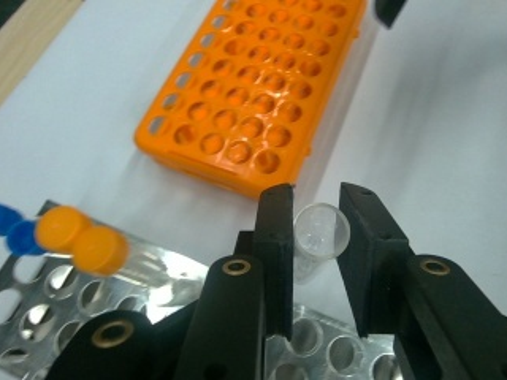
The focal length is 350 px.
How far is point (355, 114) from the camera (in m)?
0.32
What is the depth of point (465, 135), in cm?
30.3
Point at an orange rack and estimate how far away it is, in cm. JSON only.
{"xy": [225, 129], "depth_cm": 25.9}
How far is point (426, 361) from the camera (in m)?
0.07
